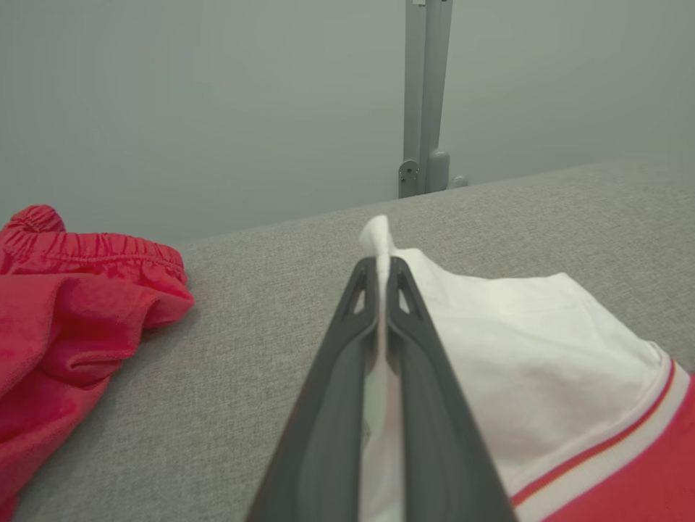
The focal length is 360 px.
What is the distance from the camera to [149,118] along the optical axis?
18.90 inches

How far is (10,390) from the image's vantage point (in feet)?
0.453

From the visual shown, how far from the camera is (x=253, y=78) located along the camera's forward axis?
0.475m

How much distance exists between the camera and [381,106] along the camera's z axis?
53.8cm

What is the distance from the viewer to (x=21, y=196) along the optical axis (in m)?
0.508

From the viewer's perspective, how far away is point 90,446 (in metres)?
0.162

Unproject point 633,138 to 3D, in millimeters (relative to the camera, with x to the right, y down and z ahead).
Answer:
(611, -261, 698)

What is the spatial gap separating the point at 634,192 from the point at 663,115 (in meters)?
0.628

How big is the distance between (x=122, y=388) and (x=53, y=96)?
1.479ft

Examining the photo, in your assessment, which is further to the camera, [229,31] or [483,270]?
[229,31]

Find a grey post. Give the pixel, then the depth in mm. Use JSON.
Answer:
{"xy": [424, 95], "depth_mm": 549}

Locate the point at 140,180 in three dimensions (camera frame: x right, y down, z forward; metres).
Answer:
(-0.306, -0.120, 0.532)

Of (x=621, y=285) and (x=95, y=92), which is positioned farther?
(x=95, y=92)

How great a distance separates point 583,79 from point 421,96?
0.313 meters

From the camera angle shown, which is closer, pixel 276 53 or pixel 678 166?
pixel 678 166

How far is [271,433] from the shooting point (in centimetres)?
15.8

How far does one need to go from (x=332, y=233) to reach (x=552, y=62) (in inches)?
21.61

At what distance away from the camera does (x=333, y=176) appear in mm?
598
